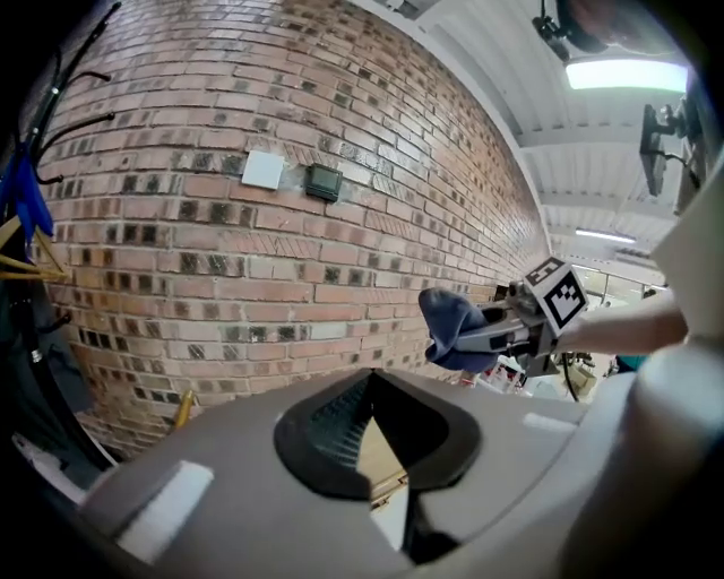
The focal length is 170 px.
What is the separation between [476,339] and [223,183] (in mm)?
564

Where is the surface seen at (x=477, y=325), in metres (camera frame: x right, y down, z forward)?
(0.148, 0.048, 0.196)

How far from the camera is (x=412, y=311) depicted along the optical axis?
68.7 centimetres

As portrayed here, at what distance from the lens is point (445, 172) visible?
23.77 inches

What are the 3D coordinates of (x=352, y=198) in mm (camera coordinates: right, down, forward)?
(-33, -256, 452)

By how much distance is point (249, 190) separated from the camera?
324 mm

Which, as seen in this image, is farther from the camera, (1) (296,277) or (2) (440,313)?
(1) (296,277)

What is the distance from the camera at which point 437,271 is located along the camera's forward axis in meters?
0.71

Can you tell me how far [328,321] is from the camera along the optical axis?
510 mm

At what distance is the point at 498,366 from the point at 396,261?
3.878ft

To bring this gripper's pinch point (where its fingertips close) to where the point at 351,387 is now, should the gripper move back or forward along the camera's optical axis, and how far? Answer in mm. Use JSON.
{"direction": "back", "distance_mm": 26}

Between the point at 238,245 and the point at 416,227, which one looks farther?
the point at 416,227

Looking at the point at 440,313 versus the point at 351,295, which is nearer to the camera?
the point at 440,313

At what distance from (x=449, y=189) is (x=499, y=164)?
742mm

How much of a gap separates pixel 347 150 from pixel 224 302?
523 mm

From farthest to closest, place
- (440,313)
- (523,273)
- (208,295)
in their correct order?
(523,273), (208,295), (440,313)

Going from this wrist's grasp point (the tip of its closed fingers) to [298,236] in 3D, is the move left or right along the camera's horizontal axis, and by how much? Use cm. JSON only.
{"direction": "left", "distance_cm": 17.6}

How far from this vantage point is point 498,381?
95.6 centimetres

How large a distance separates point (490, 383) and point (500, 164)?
5.192 feet

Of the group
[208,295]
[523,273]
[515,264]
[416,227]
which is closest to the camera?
[208,295]

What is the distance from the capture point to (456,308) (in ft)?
0.67

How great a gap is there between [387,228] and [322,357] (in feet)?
1.55

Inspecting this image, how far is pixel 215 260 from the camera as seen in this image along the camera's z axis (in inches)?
12.76

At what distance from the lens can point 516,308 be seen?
182 millimetres

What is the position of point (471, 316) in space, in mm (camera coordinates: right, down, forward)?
(137, 36, 197)

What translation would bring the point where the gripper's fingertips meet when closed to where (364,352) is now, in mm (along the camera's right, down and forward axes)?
(-5, 185, 502)

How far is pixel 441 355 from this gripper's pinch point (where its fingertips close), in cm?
13.7
